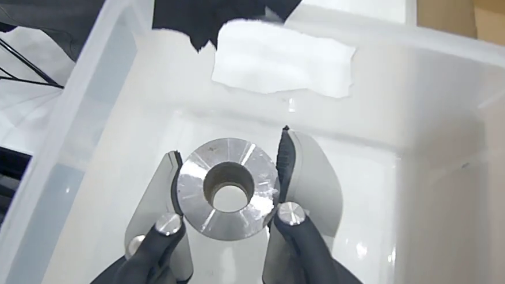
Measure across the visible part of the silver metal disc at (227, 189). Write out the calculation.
Actual size: about 4.2 cm
Opposite edges: (227, 138), (227, 240)
Size in the image = 240 - 138 = 102 px
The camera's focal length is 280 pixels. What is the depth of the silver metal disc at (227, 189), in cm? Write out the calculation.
Depth = focal length * actual size / size in the image = 280 * 4.2 / 102 = 11.5 cm
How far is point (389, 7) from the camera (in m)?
0.244
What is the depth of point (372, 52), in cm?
12.3
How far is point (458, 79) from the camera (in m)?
0.124
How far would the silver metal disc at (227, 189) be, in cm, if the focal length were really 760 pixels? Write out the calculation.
Depth = focal length * actual size / size in the image = 760 * 4.2 / 102 = 31.3 cm
